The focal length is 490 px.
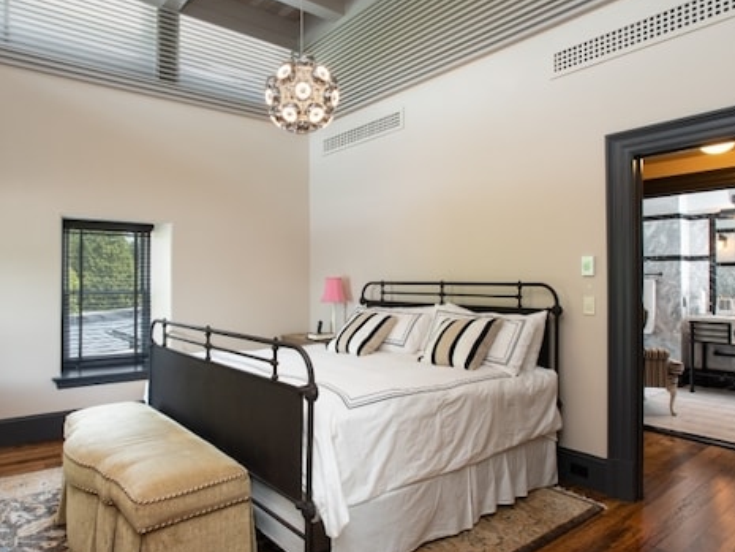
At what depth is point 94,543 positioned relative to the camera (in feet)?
6.59

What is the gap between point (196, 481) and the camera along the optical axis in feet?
6.11

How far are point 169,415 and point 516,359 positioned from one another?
2.18 m

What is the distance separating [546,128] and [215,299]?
3179mm

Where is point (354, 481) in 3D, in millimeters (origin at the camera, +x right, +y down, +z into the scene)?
(-60, 870, 2059)

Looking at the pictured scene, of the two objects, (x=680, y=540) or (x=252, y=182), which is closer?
(x=680, y=540)

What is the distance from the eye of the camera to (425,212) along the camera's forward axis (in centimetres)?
420

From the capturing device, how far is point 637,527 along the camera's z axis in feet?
8.96

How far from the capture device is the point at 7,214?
347cm

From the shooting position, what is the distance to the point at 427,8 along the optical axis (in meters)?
4.09

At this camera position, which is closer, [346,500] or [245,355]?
[346,500]

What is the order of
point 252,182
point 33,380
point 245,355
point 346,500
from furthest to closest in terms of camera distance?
point 252,182 > point 33,380 > point 245,355 > point 346,500

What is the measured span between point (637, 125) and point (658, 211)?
14.2ft

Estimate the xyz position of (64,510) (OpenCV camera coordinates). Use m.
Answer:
(-1.61, 1.24, 2.41)

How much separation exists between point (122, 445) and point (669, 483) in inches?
130

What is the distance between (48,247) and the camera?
3665mm

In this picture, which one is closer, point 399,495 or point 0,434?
point 399,495

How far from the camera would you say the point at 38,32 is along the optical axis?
361cm

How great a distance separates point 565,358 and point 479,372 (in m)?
0.80

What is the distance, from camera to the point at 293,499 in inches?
78.7

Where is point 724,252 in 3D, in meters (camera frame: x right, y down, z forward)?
(4.30, -0.29, 6.42)

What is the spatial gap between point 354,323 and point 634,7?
2.67 meters

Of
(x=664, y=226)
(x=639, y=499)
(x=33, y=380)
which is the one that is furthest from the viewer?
(x=664, y=226)
